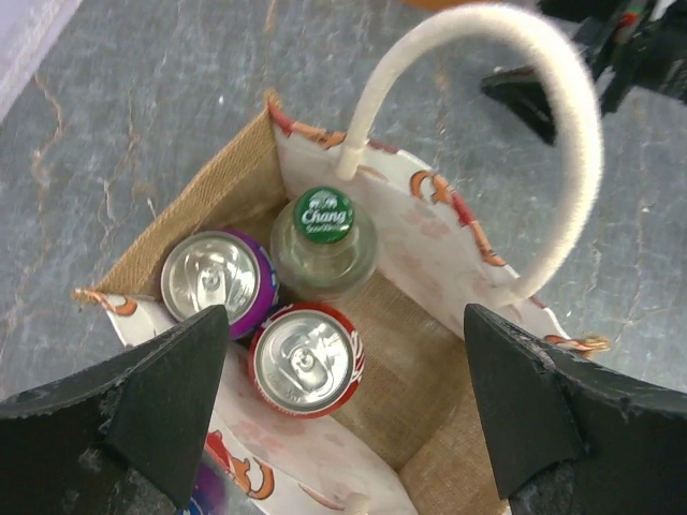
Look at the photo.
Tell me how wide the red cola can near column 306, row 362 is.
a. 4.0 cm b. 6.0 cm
b
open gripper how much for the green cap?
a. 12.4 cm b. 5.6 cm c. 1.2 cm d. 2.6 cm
d
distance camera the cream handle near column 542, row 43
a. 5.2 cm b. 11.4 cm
b
